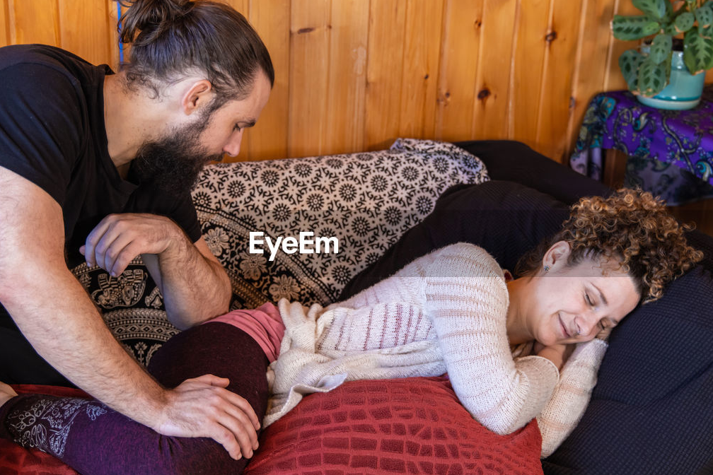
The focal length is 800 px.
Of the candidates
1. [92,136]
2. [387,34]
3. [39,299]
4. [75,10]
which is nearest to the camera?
[39,299]

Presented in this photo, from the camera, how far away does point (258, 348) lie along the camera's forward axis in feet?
4.90

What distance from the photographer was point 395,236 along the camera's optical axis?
197 cm

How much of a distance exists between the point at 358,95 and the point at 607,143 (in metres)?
0.82

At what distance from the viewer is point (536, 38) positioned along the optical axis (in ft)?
7.63

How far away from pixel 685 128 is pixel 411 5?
804mm

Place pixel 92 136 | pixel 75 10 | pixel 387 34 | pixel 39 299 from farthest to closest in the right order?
pixel 387 34, pixel 75 10, pixel 92 136, pixel 39 299

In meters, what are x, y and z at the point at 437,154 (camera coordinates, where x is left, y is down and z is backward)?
(-0.21, -0.22, -2.13)

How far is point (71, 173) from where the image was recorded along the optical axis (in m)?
1.35

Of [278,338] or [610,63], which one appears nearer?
[278,338]

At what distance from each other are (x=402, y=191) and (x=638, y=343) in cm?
71

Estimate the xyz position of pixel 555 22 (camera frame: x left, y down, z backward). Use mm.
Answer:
(-578, -623, -2333)

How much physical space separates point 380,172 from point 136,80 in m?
0.80

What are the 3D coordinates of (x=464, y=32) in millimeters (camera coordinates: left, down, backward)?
(-298, -566, -2224)

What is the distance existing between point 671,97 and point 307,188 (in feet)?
3.59

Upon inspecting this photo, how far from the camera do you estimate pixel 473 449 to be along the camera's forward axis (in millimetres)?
1307

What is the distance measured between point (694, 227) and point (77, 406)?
4.08 feet

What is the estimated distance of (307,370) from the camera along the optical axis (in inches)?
57.8

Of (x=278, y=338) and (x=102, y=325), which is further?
(x=278, y=338)

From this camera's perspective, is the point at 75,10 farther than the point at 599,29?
No

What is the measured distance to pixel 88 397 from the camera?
1419 millimetres

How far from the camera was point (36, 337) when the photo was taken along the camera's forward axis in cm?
118

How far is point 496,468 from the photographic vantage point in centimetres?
129
